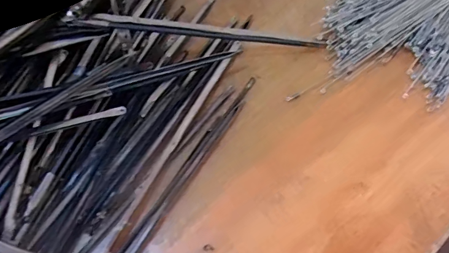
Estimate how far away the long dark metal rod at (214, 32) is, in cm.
24.9
